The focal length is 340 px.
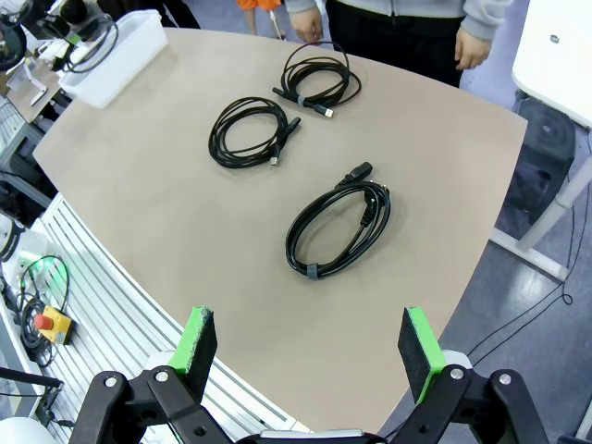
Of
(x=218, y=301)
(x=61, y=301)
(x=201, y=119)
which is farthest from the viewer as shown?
(x=61, y=301)

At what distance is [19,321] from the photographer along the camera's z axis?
745mm

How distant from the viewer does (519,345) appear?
104.1 cm

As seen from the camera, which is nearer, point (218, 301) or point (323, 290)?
point (323, 290)

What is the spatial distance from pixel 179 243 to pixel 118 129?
0.412 m

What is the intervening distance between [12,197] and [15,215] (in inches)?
6.16

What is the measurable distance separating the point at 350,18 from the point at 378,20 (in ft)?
0.275

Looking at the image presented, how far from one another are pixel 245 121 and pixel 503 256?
1148mm

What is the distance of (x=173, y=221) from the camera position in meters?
0.554

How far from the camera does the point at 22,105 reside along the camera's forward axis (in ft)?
4.739

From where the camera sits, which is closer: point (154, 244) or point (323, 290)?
point (323, 290)

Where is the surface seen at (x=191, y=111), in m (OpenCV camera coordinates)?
(-0.229, -0.252, 0.667)

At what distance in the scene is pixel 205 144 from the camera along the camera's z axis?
61.1cm

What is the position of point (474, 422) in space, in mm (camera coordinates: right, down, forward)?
(60, 65, 89)

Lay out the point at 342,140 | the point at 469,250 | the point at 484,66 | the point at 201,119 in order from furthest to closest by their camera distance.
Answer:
the point at 484,66, the point at 201,119, the point at 342,140, the point at 469,250

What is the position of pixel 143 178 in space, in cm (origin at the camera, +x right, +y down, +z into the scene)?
(-30.8, -10.2, 62.0)

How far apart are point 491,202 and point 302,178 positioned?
0.293 meters

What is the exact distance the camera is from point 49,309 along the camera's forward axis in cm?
66.5

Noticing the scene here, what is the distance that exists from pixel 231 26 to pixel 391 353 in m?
2.801

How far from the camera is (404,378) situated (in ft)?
1.227

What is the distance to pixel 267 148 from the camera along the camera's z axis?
54.9 centimetres

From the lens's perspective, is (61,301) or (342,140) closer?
(342,140)

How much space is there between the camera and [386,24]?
0.717m
